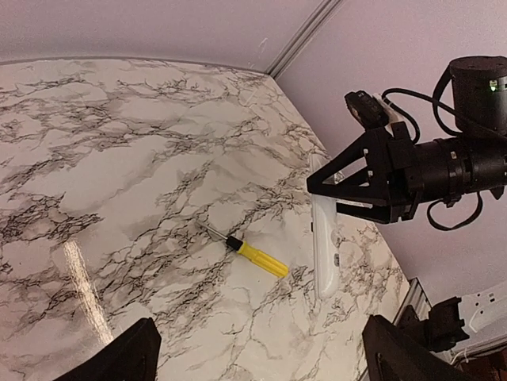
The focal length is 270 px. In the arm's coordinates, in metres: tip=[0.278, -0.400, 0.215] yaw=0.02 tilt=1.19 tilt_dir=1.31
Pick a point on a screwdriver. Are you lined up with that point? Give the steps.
Screwdriver: at (257, 257)
Spot straight below the gripper: (149, 355)
Gap right in the picture: about 0.120 m
Gap up in the picture: about 0.143 m
Picture right, in the arm's axes = (cos(yaw), sin(yaw)) = (cos(0.02), sin(0.02)) = (1.000, 0.020)
Picture up, in the arm's axes = (-sin(yaw), cos(yaw)) = (-0.020, 1.000)
Move = gap right * picture right + gap up * picture up = 0.120 * (1.000, 0.020) + 0.143 * (-0.020, 1.000) = (0.117, 0.145) m
Target = tip + move = (0.278, -0.400) + (0.117, 0.145) = (0.395, -0.255) m
Length of the move = sqrt(0.117^2 + 0.145^2) = 0.186 m
Lined up (within 0.02 m)? 0.186 >= 0.02, so no
